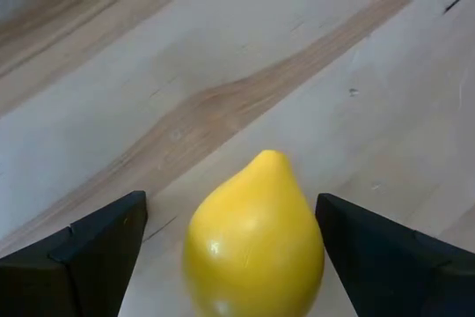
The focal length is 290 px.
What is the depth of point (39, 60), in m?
0.109
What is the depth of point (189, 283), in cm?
8.9
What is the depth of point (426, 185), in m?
0.123
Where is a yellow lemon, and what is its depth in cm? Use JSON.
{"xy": [253, 255], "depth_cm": 7.9}
